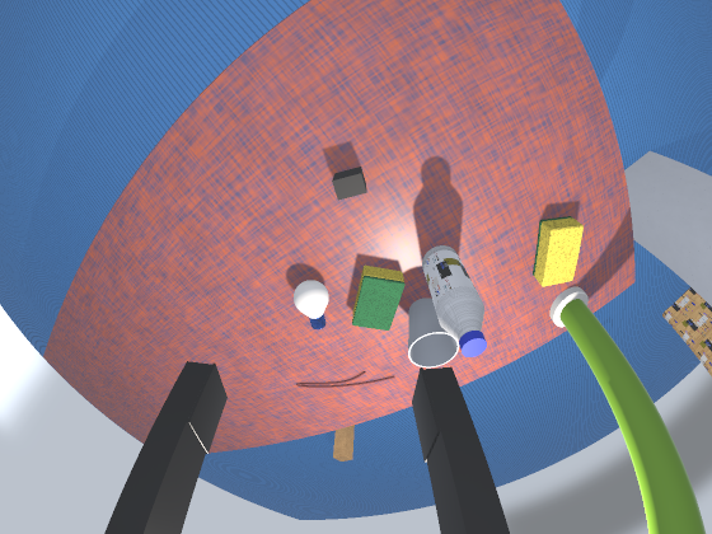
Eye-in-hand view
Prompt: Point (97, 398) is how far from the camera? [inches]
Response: Approximately 33.5 in.

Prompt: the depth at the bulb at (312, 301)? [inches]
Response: 17.6 in from the camera.

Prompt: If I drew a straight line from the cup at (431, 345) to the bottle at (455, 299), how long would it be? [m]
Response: approx 0.172 m

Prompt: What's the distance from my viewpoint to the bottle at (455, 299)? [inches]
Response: I'd say 13.5 in.

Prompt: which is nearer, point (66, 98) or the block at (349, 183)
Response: the block at (349, 183)

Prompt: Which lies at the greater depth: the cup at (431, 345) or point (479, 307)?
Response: The cup at (431, 345) is further.

